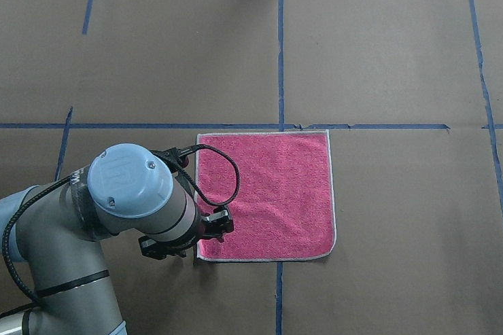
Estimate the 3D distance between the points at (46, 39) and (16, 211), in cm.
60.7
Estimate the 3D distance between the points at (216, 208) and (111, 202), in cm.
24.1
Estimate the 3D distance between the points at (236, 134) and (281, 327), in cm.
35.8
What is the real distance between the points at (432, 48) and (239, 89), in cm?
40.1
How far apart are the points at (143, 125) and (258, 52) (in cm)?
27.0
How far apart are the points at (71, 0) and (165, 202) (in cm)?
70.2
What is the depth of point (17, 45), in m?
0.953
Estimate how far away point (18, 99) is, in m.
0.908
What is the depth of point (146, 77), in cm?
93.4
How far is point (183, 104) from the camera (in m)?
0.911
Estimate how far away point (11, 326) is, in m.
0.490
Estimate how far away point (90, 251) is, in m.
0.516
